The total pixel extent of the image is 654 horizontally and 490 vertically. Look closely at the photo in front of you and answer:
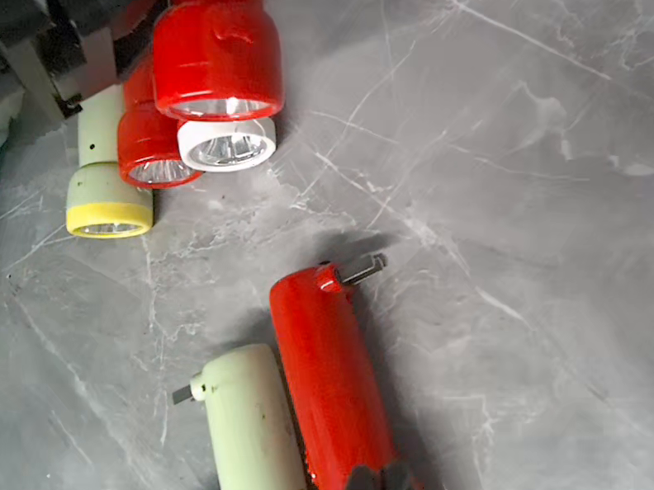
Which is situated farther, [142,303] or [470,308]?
[142,303]

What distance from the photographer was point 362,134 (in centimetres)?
26.8

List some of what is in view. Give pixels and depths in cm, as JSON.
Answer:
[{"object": "pale green flashlight", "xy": [254, 450], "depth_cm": 25.8}]

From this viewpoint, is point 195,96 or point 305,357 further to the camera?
point 305,357

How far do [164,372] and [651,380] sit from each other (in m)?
0.25

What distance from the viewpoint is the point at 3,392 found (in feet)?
1.41

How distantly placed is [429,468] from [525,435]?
0.04 metres

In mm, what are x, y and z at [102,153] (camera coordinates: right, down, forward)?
(-127, -51, 324)

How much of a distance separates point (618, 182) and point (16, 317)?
409 millimetres

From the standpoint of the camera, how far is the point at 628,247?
0.664ft

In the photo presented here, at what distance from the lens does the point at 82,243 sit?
1.278ft

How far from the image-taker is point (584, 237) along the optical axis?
211 millimetres

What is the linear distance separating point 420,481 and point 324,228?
115 millimetres

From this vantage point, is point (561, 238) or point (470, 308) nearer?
point (561, 238)

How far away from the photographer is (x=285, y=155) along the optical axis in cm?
29.5

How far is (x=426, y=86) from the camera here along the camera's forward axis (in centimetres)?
25.0

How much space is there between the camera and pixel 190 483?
324 millimetres

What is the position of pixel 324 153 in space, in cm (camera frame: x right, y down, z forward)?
(0.0, -4.5, 28.1)
